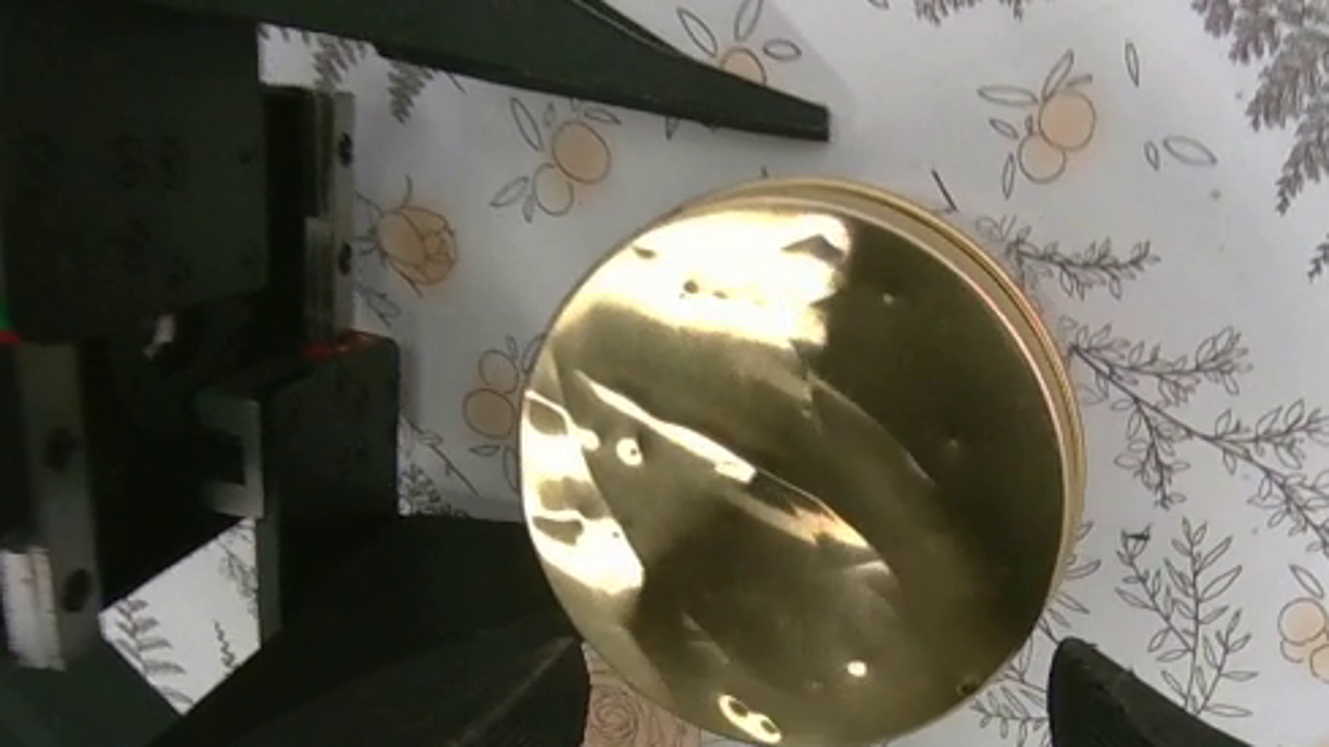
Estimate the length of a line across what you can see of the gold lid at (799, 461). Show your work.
Physical size ≈ 8.0 cm
Edge pixels: (645, 230), (961, 703)
Apparent size = √((961 − 645)² + (703 − 230)²) = 569 px
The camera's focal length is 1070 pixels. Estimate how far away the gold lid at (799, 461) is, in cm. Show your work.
Distance = focal length × physical size ÷ apparent size = 1070 × 8.0 ÷ 569 = 15.0 cm
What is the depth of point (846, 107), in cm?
19.7
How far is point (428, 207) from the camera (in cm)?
22.4
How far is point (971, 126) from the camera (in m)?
0.193
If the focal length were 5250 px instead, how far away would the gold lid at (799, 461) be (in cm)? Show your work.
Distance = focal length × physical size ÷ apparent size = 5250 × 8.0 ÷ 569 = 73.8 cm
